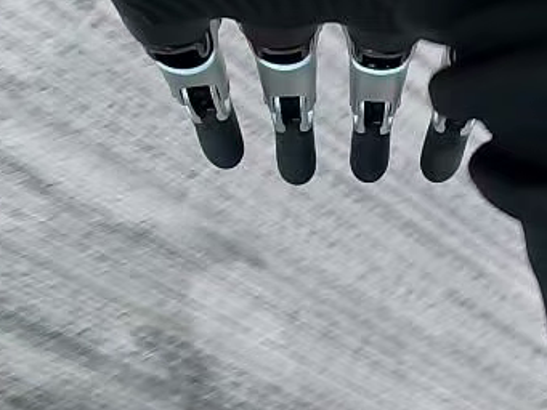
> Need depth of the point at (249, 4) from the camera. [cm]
9.0
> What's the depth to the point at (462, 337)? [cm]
41.8
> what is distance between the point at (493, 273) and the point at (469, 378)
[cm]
10.1
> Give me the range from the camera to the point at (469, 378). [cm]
40.9
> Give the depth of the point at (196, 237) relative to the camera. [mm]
368
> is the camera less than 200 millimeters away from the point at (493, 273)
no
